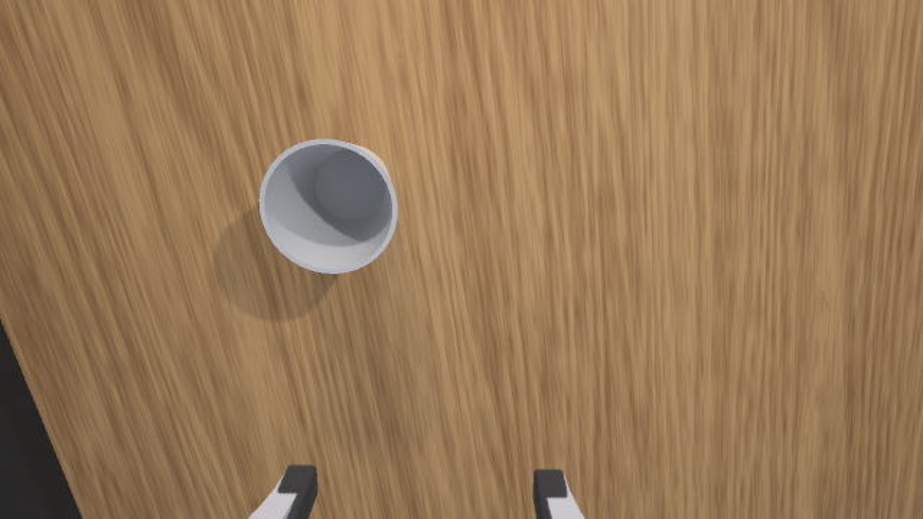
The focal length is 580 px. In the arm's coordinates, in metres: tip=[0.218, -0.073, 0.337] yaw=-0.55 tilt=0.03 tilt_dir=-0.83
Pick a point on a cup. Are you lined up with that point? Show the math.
Cup: at (329, 205)
Where the gripper would land: (443, 221)
Gap right in the image ≈ -0.082 m
Gap up in the image ≈ 0.012 m
Image right, in the arm's axes = (cos(yaw), sin(yaw)) = (cos(-0.55), sin(-0.55)) = (0.853, -0.523)
Image up, in the arm's axes = (-sin(yaw), cos(yaw)) = (0.523, 0.853)
Move = gap right * image right + gap up * image up = -0.082 * (0.853, -0.523) + 0.012 * (0.523, 0.853) = (-0.064, 0.053) m
Goal = tip + move = (0.218, -0.073) + (-0.064, 0.053) = (0.154, -0.020) m
Length of the move = sqrt((-0.064)^2 + 0.053^2) = 0.083 m
Lined up (within 0.02 m)? 0.083 >= 0.02, so no
